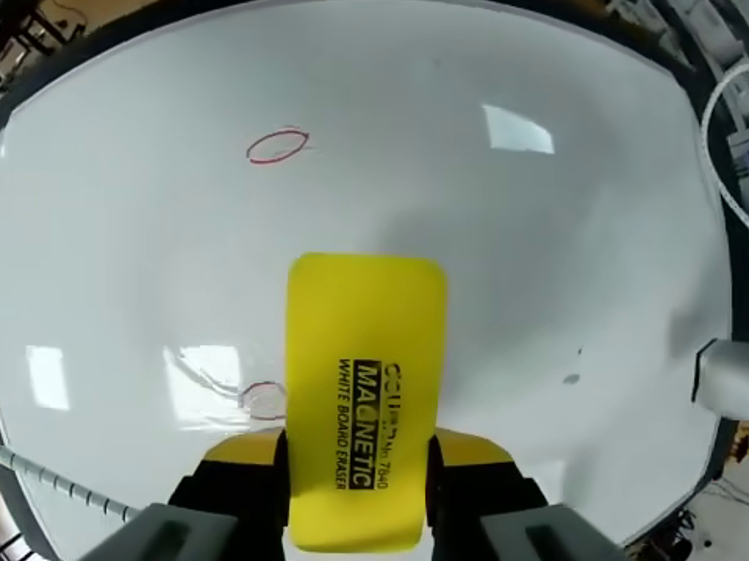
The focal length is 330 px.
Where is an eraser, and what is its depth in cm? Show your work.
Position in the image: (366, 346)
Edges: (286, 403), (437, 403)
Size in pixels = 437 − 286 = 151 px
Physical size ≈ 4.4 cm
Depth = focal length × physical size ÷ size in pixels = 330 × 4.4 ÷ 151 = 9.6 cm
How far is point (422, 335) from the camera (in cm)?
9.3
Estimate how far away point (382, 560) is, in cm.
18.7
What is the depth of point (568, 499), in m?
0.19
